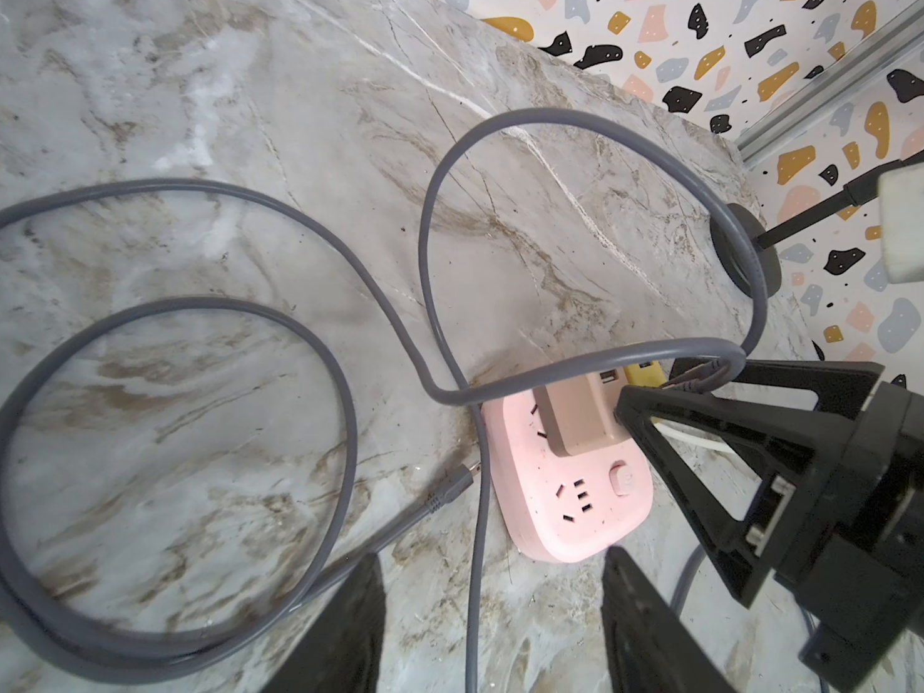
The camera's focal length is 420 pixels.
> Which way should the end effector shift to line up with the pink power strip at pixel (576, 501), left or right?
right
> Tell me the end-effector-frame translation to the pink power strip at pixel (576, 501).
4.5 centimeters to the right, then 9.0 centimeters down, then 10.1 centimeters forward
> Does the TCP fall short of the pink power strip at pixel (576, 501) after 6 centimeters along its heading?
Yes
